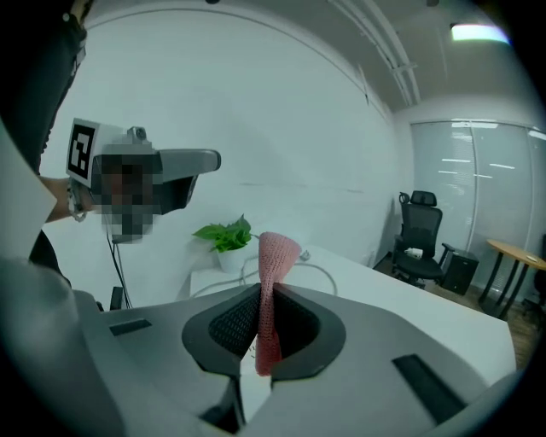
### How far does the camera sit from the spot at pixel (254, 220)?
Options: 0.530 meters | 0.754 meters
0.530 meters

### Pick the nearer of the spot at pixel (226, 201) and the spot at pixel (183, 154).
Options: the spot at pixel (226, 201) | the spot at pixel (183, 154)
the spot at pixel (183, 154)

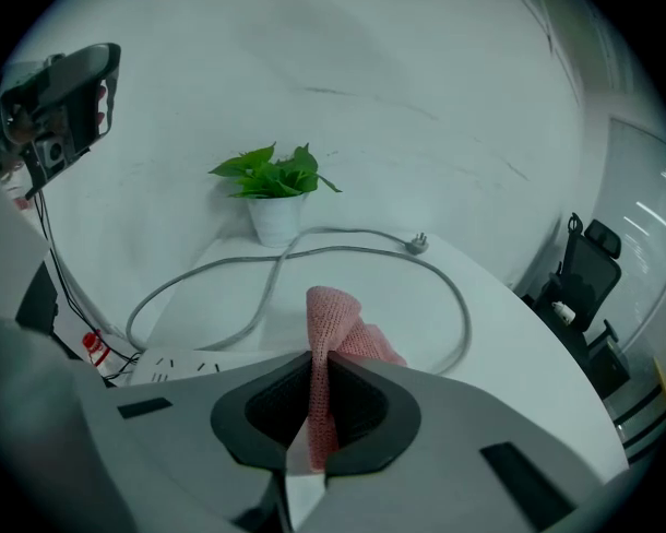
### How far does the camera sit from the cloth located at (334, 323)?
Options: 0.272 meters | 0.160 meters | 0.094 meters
0.094 meters

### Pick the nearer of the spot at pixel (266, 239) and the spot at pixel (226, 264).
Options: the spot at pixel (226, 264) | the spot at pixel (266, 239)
the spot at pixel (226, 264)

